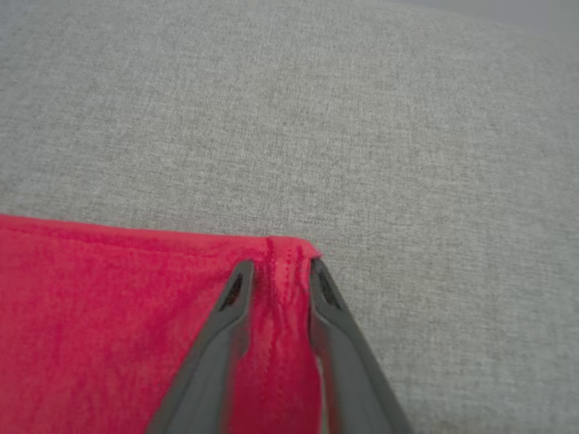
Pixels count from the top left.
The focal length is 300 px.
Q1. How far is the spot at pixel (x=40, y=20) from me, looking through this camera?
A1. 144 millimetres

Q2. How far is the spot at pixel (x=493, y=400) from me, looking through this camera?
A2. 86 millimetres

Q3. How far is the spot at pixel (x=310, y=101) from me, looking through this camera?
A3. 133 millimetres

Q4. How far is the spot at pixel (x=448, y=340) from me, looking through this camera?
A4. 92 millimetres

Q5. How far is the spot at pixel (x=83, y=46) from me, looking through this camera?
A5. 138 millimetres

